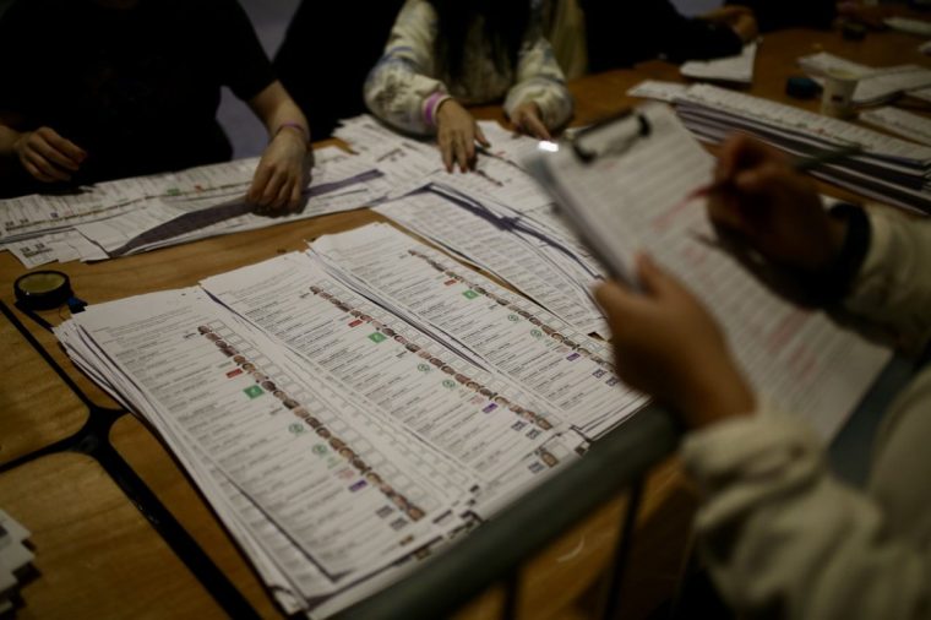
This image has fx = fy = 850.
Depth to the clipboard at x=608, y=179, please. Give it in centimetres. Depth: 69.6 centimetres.
